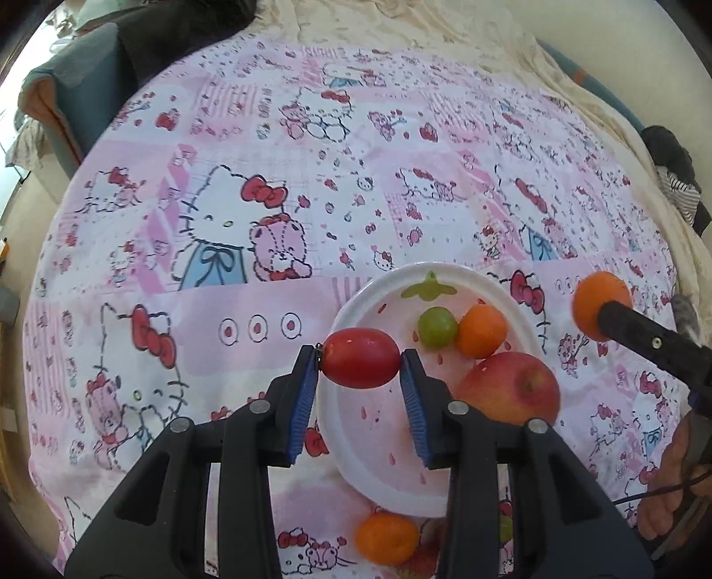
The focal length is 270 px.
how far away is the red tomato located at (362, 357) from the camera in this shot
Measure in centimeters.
Around 10.8 cm.
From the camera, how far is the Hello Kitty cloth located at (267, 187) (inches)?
Depth: 9.0 in.
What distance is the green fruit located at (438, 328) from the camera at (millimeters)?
It's roughly 196 mm from the lens.
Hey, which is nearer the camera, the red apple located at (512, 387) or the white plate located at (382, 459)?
The red apple is nearer.
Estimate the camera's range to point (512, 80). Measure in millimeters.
Its depth is about 588 mm.
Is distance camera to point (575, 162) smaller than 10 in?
No.
